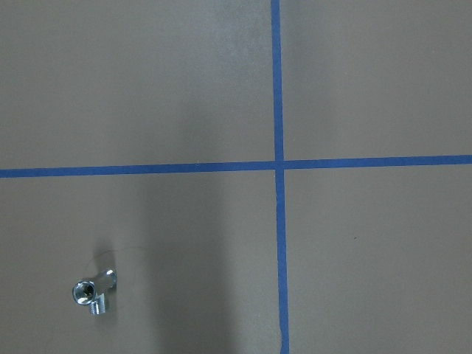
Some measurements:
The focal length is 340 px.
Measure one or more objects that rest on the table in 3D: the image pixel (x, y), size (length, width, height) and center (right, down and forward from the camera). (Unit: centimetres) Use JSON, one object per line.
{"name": "silver metal pipe fitting", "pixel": [91, 292], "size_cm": [4.1, 2.4, 6.2], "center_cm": [-14.5, 12.4, 36.6]}

